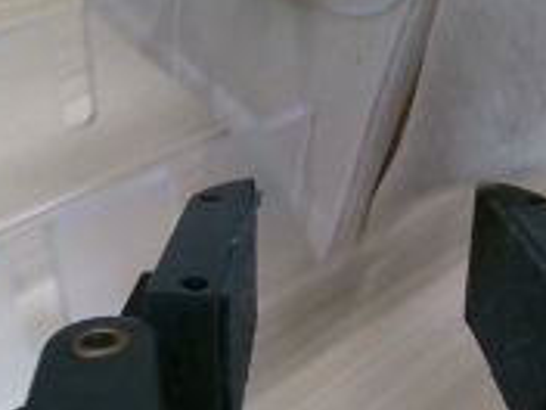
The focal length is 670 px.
Operator: Farther one, the point at (190, 66) or the point at (134, 355)?
(A) the point at (190, 66)
(B) the point at (134, 355)
Robot: A
Operator: Say the depth of the point at (237, 150).
(A) 153 millimeters
(B) 225 millimeters
(C) 332 millimeters
(D) 490 millimeters
Robot: A
Operator: Can you tell how far the point at (26, 29) is from the camera?
(A) 179 millimeters
(B) 390 millimeters
Robot: A
Operator: Depth check: is the point at (156, 253) in front of the point at (172, 405) from the camera's point of view?
(A) Yes
(B) No
Robot: B
Operator: Is the point at (175, 234) at less than 60 millimeters from the camera?
(A) Yes
(B) No
Robot: B
